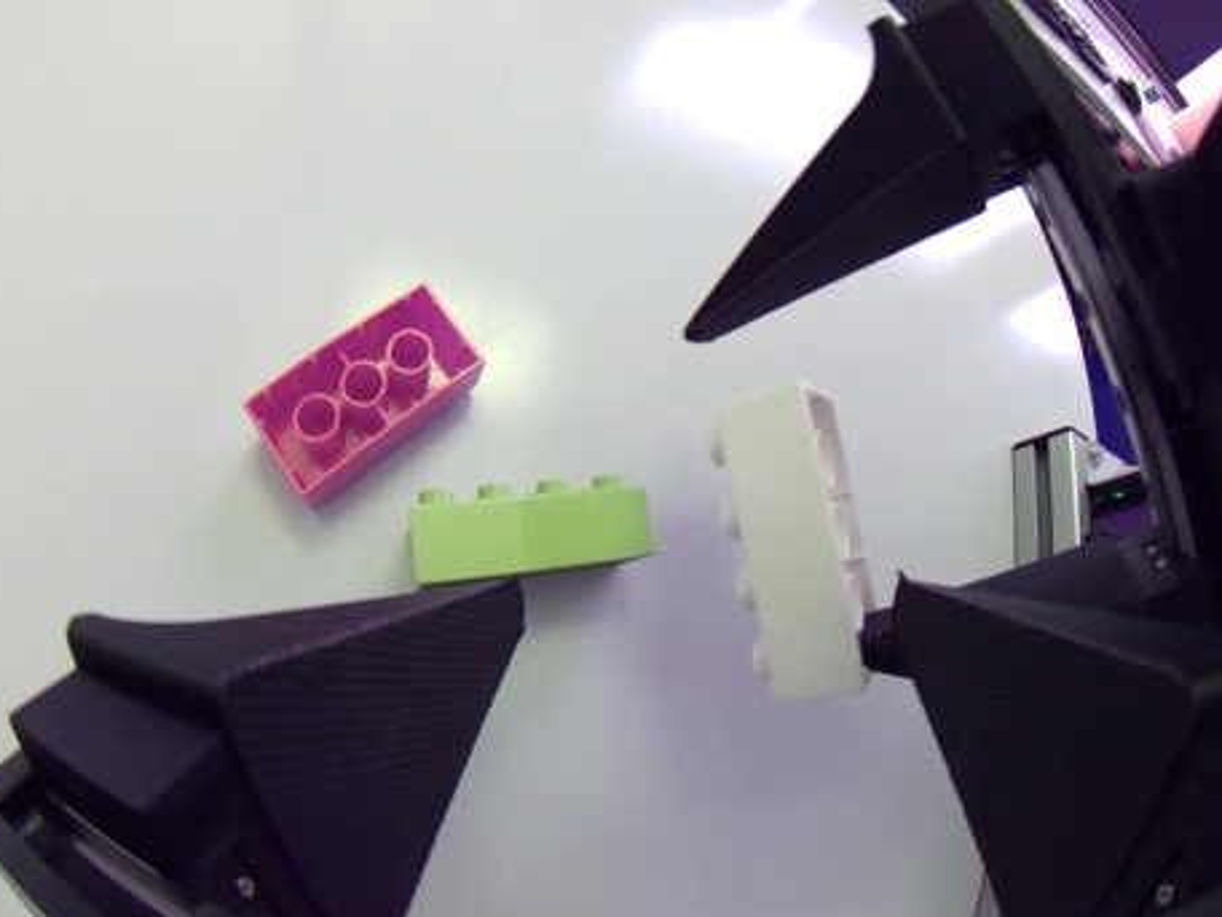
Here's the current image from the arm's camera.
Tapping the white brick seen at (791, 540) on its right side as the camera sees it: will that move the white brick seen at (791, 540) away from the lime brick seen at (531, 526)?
no
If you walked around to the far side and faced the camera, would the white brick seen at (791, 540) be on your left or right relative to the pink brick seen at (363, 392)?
left
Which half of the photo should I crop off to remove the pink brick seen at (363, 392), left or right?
left
